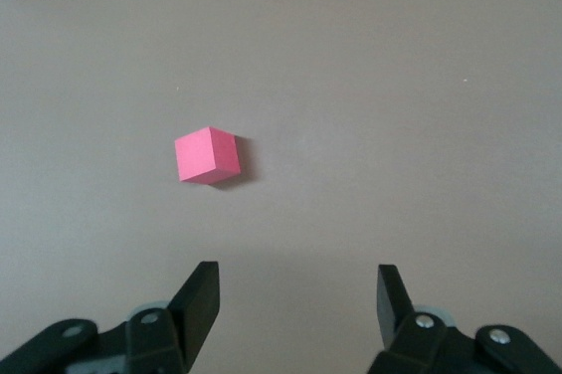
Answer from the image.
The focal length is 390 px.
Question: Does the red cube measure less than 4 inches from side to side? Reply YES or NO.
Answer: YES

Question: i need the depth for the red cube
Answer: 19.7 inches.

